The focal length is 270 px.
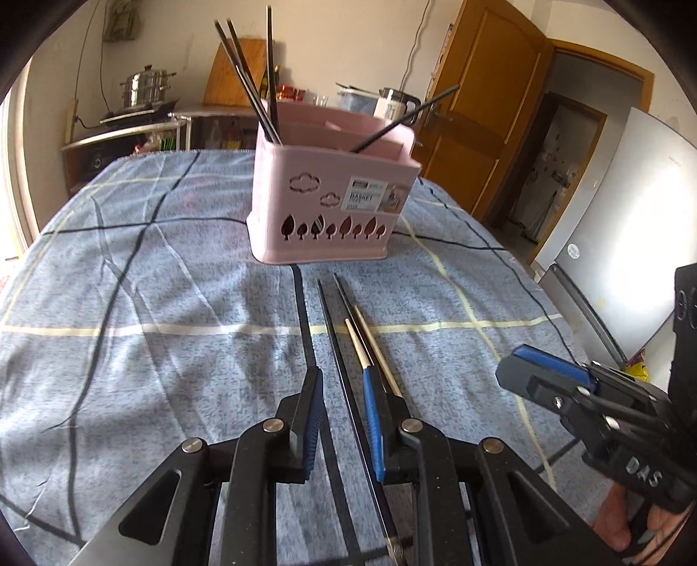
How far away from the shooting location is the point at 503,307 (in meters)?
0.282

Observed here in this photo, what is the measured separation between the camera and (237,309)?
187 mm

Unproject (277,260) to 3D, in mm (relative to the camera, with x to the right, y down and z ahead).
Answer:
(-63, -41, 241)

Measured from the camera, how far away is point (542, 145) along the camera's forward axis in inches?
85.73

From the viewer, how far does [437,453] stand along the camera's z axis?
2.51 inches

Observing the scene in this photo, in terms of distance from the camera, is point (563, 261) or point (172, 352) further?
point (563, 261)

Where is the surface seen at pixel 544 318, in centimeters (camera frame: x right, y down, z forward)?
(27.5, 1.9, 29.6)

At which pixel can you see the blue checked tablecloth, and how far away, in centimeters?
[130,305], 16.0 centimeters

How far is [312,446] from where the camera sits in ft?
0.247

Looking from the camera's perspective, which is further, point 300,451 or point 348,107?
point 348,107

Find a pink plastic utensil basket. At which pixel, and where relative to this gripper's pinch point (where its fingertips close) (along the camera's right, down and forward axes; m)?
(330,205), offset (-0.013, -0.122, 0.093)

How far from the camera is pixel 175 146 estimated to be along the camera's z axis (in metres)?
0.860

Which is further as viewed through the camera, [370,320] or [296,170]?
[370,320]

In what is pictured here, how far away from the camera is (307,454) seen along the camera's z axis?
7.1 centimetres

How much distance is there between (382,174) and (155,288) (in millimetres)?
215

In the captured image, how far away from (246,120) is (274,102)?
135.1cm

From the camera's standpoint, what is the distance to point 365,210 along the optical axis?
0.241m

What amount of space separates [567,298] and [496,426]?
881mm

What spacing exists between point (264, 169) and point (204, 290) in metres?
0.108
